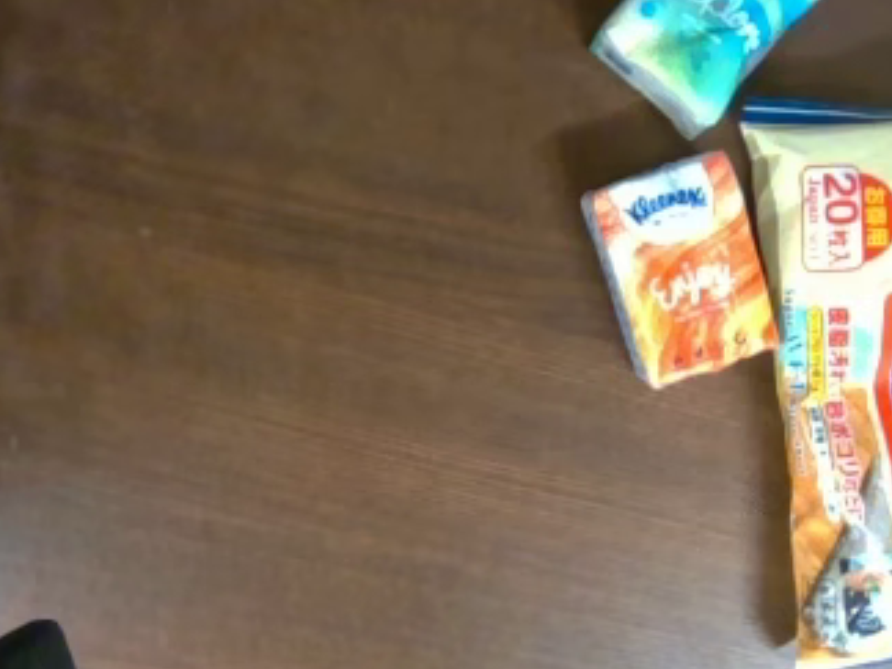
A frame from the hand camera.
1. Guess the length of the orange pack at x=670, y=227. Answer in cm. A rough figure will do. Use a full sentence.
Tip to tip, the orange pack at x=670, y=227 measures about 7 cm.
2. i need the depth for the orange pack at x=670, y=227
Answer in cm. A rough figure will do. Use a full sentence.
Measured from the camera, the orange pack at x=670, y=227 is 31 cm away.
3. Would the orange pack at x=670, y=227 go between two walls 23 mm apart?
no
